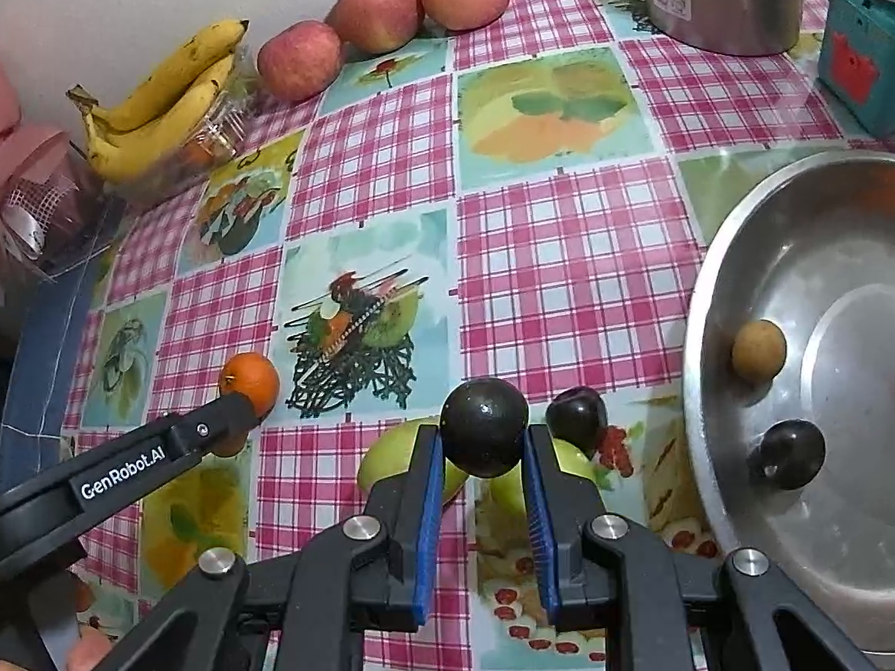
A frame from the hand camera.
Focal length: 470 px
If the robot picked up the wide steel bowl near (855,250) and set it down at the dark round fruit near (485,415), would the object move farther from the camera or closer to the camera?
Answer:
Closer.
Compared with the dark round fruit near (485,415), which side is the wide steel bowl near (855,250) on in the image, left or right?
Answer:
Right.
The gripper's maximum opening is 1 cm. Is the dark round fruit near (485,415) too wide to go between the fingers? (Y/N)
Answer:
Y.
The wide steel bowl near (855,250) remains still. In the picture, must the dark round fruit near (485,415) travel down or up to get to it?
Answer:
Up.
